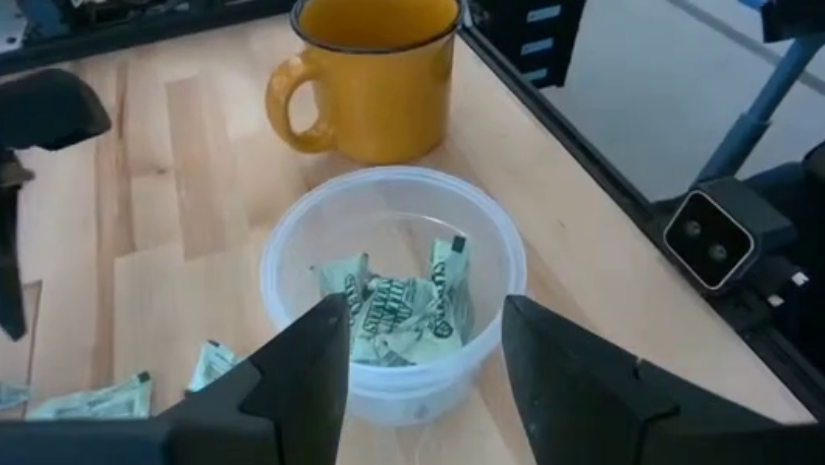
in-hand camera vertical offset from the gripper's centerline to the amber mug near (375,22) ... Up 7.1 cm
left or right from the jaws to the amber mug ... Left
